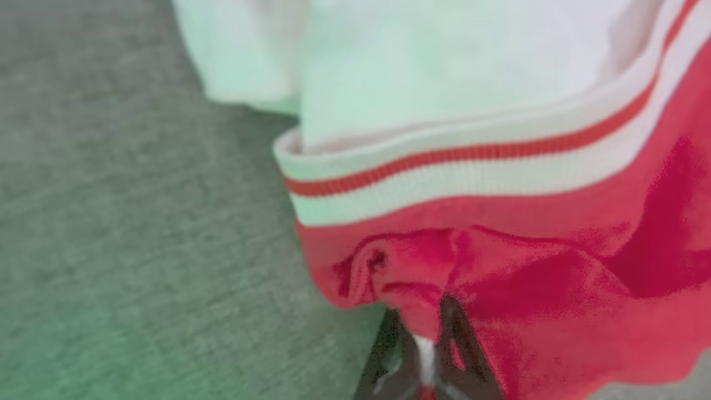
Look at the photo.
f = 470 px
### Less than 200 mm from the camera: is that where the spot at pixel [265, 239] is?
A. No
B. Yes
B. Yes

### Depth to the spot at pixel [289, 301], please.
A. 230 mm
B. 103 mm
C. 69 mm
D. 154 mm
B. 103 mm

### Need depth of the spot at pixel [69, 262] from the camera.
A. 95 mm
B. 44 mm
A. 95 mm

### Judge whether the spot at pixel [42, 393] lies more than 59 mm away from the camera.
A. No
B. Yes
B. Yes

